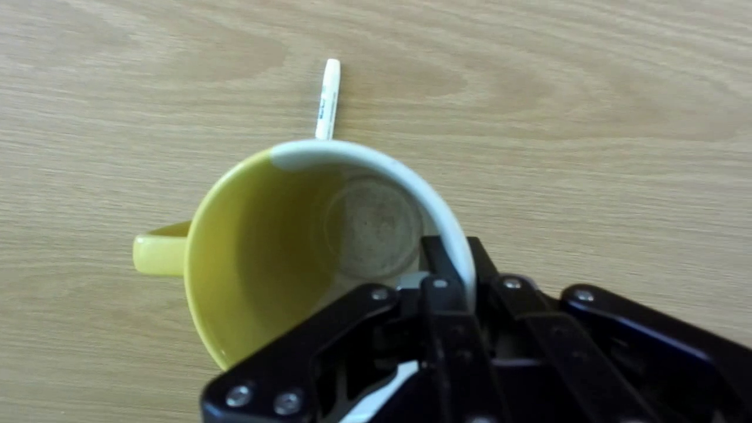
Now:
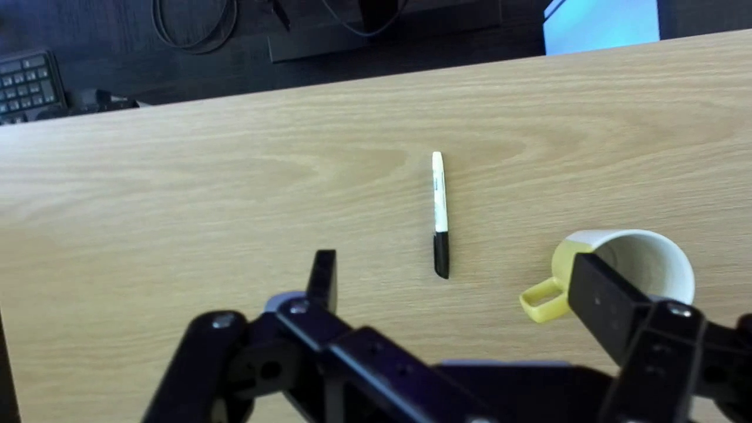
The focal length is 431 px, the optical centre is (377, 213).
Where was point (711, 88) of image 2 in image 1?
[733, 65]
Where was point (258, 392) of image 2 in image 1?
on the gripper
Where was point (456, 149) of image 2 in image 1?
[364, 63]
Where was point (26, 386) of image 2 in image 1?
out of view
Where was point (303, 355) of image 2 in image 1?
on the gripper
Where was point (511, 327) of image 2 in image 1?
hidden
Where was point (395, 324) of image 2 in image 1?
hidden
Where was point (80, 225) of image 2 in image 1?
out of view
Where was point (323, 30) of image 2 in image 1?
out of view
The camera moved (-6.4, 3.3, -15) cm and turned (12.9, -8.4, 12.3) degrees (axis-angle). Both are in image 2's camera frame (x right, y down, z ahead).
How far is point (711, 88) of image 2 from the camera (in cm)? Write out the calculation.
In image 1: (733, 65)
Lens distortion: small
Without the rotation = (733, 65) rotated by (-12.9, 8.4, -12.3) degrees = (787, 72)
Parallax in x = 787 - 711 = 76 px
Pixels from centre = 787 - 377 = 410 px
Depth = (focal length × move right - pixels from centre × move ahead) / parallax = (431 × (-6.4) - 410 × (-15)) / 76 = (-2758.4 - (-6150)) / 76 = 3391.6 / 76 = 44.6 cm
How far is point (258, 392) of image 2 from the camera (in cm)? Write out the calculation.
In image 1: it moves with the camera, so can't triangulate
Depth ≈ 11.4 cm
